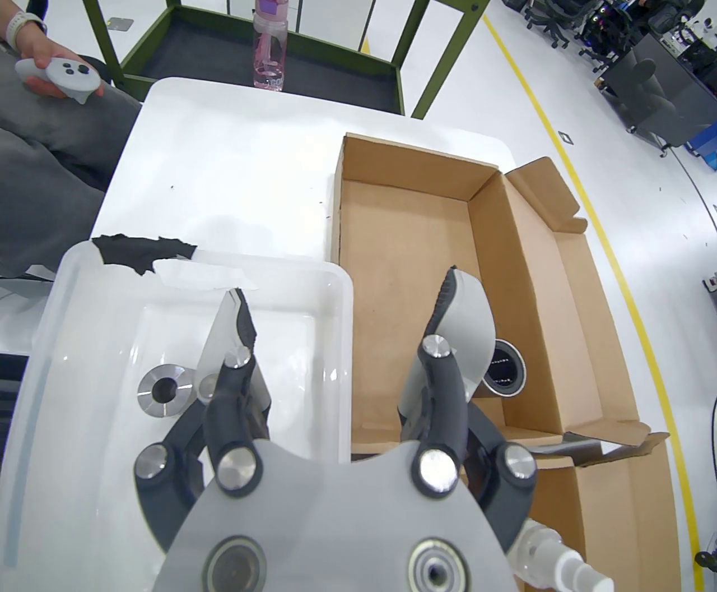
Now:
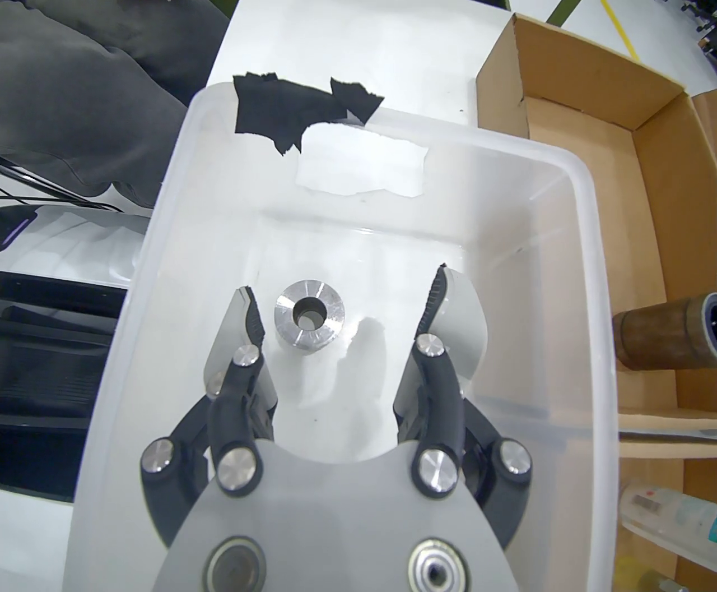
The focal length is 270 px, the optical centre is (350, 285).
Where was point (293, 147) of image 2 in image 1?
[147, 271]
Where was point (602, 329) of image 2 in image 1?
[345, 386]
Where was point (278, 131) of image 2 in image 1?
[135, 262]
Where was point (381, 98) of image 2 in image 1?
[194, 246]
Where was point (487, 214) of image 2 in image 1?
[314, 295]
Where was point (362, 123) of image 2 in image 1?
[188, 258]
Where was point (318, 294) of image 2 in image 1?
[172, 374]
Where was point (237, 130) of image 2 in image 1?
[105, 263]
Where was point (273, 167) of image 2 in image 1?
[142, 278]
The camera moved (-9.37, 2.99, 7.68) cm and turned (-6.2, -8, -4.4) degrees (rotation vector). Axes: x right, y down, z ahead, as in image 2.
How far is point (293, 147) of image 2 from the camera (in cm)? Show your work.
In image 1: (147, 271)
Lens distortion: small
Corrected for the turn = (147, 271) rotated by (6.2, 8, 4.4) degrees = (201, 231)
Parallax in x = 201 - 293 = -92 px
Pixels from centre = 201 - 350 = -149 px
Depth = (focal length × move right - pixels from centre × move ahead) / parallax = (270 × (-9.37) - (-149) × 7.68) / (-92) = (-2529.9 - (-1144.32)) / (-92) = -1385.58 / (-92) = 15.1 cm
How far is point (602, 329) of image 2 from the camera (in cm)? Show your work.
In image 1: (345, 386)
Lens distortion: too large to triangulate
Depth ≈ 11.2 cm
